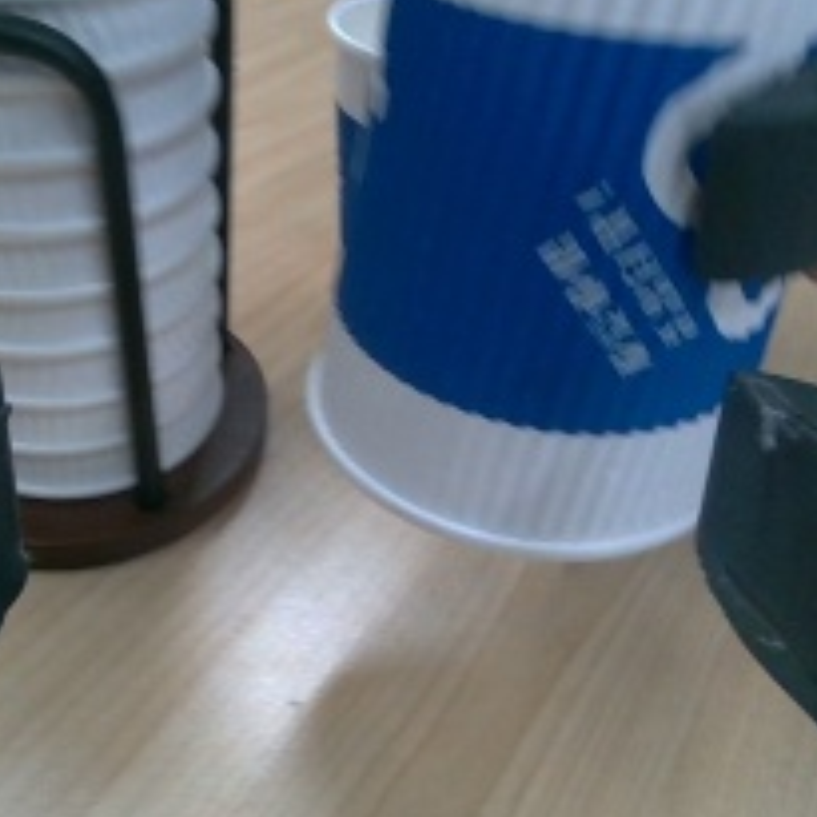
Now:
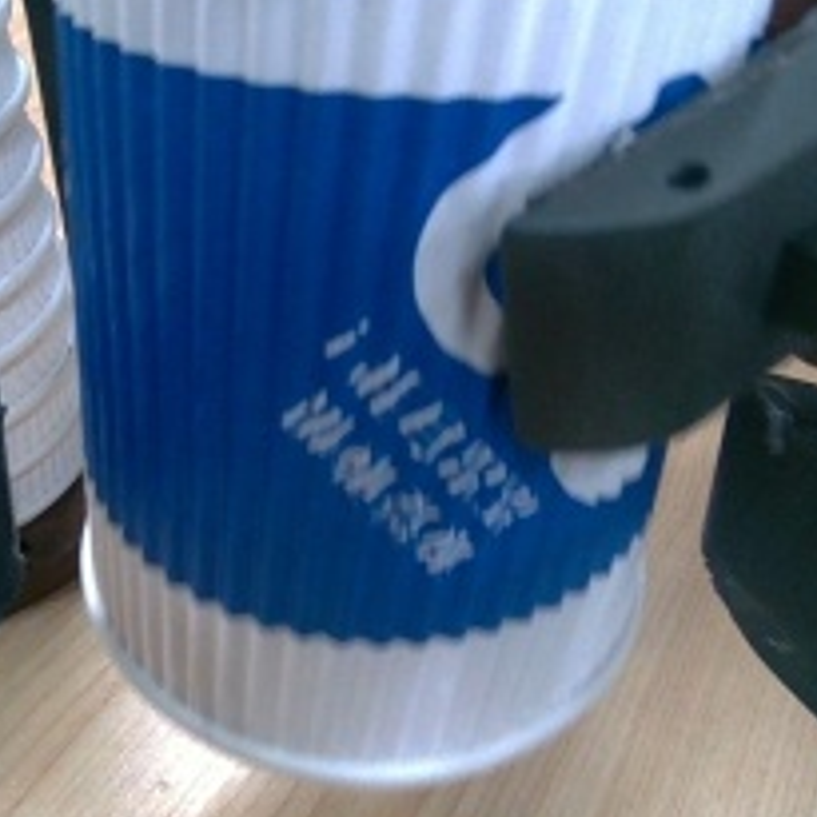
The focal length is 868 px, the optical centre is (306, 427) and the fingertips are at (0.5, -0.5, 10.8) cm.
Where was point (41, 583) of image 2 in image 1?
[172, 527]
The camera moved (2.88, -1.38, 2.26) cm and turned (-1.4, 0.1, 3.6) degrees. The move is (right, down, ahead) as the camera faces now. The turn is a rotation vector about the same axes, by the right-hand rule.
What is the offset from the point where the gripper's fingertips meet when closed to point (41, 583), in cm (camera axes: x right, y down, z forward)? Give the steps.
Match in image 1: (172, 527)
Lens distortion: small
With the camera's turn undone = (172, 527) rotated by (1.4, -0.1, -3.6) degrees = (177, 514)
Parallax in x = 177 - 41 = 136 px
Pixels from centre = 177 - 306 = -129 px
Depth = (focal length * move right - pixels from centre * move ahead) / parallax = (868 * 2.88 - (-129) * 2.26) / 136 = (2499.84 - (-291.54)) / 136 = 2791.38 / 136 = 20.5 cm
Right of the camera = (x - centre x) * depth / focal length = (41 - 306) * 20.5 / 868 = -6.3 cm
Down from the camera = (y - centre y) * depth / focal length = (583 - 427) * 20.5 / 868 = 3.7 cm
Offset = (right, down, depth) - fingertips = (-6.3, 3.7, 20.5) - (0.5, -0.5, 10.8) = (-6.8, 4.2, 9.7) cm
Would the fingertips close on that exact spot? no
